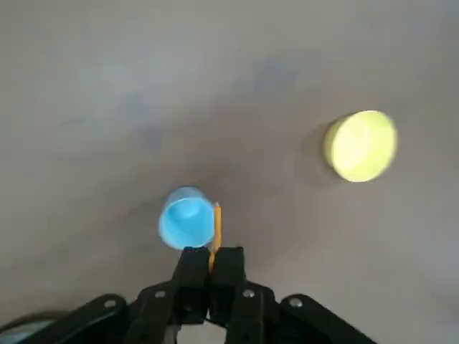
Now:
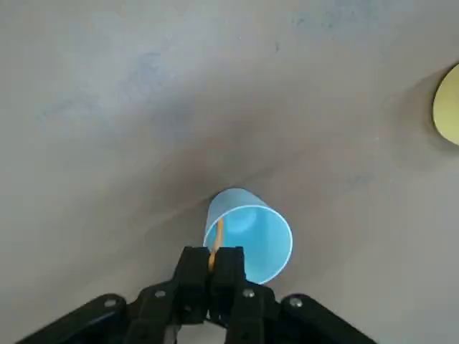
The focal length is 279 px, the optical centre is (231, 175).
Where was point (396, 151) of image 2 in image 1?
[299, 173]
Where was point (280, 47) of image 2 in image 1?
[223, 99]
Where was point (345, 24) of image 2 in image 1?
[265, 89]
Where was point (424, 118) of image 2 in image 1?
[318, 153]
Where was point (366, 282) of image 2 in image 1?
[278, 265]
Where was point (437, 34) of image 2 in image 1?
[325, 101]
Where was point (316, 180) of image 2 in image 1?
[243, 187]
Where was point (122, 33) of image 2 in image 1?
[123, 81]
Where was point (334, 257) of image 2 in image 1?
[255, 243]
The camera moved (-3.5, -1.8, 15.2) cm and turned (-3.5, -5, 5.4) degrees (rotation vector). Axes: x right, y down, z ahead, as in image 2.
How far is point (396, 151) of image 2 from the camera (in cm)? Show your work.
In image 1: (299, 173)
Lens distortion: small
Without the rotation = (299, 173) rotated by (3.5, 5, -5.4) degrees = (324, 148)
Disparity in x = 324 - 396 = -72 px
Pixels from centre = 324 - 231 = 93 px
Depth = (focal length · move right - pixels from centre · move ahead) / disparity = (279 · (-3.5) - 93 · 15.2) / (-72) = (-976.5 - 1413.6) / (-72) = -2390.1 / (-72) = 33.2 cm
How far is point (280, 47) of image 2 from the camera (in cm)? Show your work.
In image 1: (223, 99)
Lens distortion: small
Without the rotation = (223, 99) rotated by (3.5, 5, -5.4) degrees = (239, 80)
Disparity in x = 239 - 280 = -41 px
Pixels from centre = 239 - 231 = 8 px
Depth = (focal length · move right - pixels from centre · move ahead) / disparity = (279 · (-3.5) - 8 · 15.2) / (-41) = (-976.5 - 121.6) / (-41) = -1098.1 / (-41) = 26.8 cm
